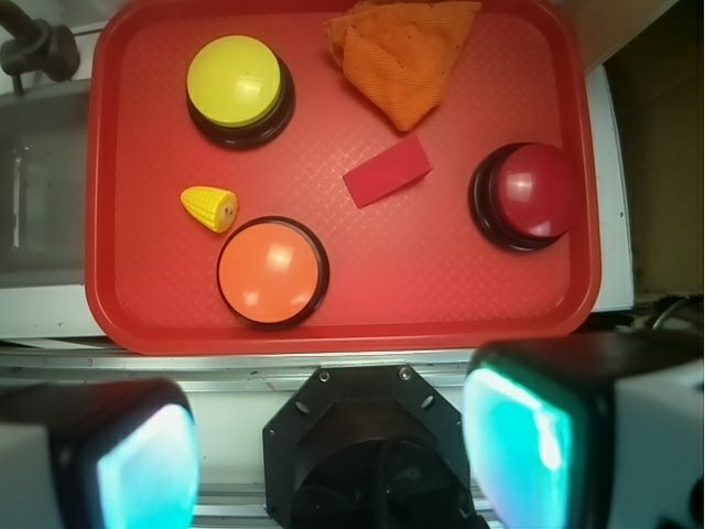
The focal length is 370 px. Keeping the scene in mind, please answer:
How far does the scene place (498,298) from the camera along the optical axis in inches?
11.27

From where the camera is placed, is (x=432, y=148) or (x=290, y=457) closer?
(x=290, y=457)

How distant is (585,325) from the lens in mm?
292

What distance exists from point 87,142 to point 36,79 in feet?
0.345

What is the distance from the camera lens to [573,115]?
0.288 m

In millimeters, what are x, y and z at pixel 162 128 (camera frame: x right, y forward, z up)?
(-138, 285, 113)

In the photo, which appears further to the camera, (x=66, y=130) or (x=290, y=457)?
(x=66, y=130)

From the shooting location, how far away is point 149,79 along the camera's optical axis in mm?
286

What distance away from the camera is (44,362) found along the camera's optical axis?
0.911 ft

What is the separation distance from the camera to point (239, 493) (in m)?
0.271

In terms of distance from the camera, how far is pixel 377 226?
28.5 cm

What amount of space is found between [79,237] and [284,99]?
0.649ft

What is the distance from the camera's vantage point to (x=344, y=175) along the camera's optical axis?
0.284m

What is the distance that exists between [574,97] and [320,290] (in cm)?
26.6

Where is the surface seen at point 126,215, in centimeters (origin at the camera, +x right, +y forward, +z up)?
(-16.5, 28.0, 4.3)

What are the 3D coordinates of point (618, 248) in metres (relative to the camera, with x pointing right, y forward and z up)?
(0.242, 0.295, 0.018)

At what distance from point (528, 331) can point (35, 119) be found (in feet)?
1.463

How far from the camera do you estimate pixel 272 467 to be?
250 millimetres

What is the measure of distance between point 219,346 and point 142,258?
0.093 m

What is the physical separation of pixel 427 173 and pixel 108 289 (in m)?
0.259
